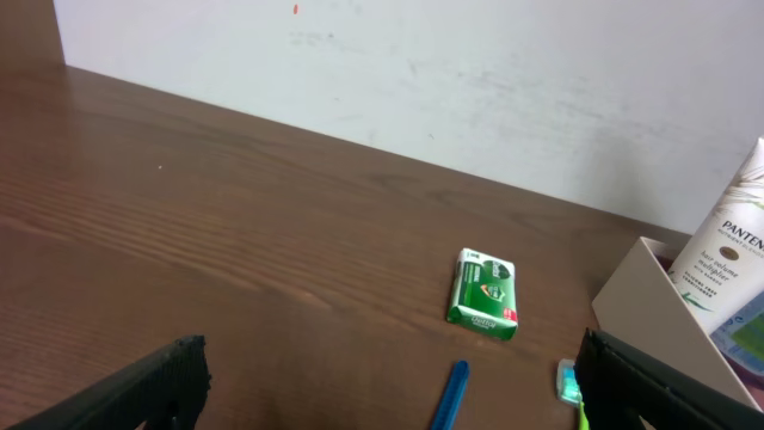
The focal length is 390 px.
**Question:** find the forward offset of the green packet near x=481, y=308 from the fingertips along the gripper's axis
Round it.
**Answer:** 19 centimeters

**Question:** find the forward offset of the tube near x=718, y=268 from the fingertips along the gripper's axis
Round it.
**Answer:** 18 centimeters

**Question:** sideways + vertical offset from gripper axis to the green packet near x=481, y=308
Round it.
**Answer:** 8 centimeters right and 14 centimeters down

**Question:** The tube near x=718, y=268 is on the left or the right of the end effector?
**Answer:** right

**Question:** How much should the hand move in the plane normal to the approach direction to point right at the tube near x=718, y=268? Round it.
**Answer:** 26 centimeters right and 9 centimeters down

